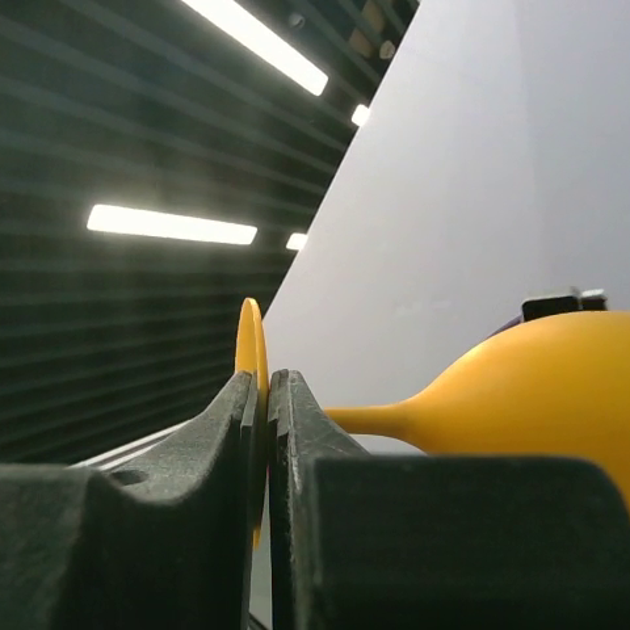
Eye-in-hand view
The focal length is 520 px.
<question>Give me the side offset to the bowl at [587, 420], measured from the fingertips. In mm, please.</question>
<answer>Right by 91 mm.</answer>
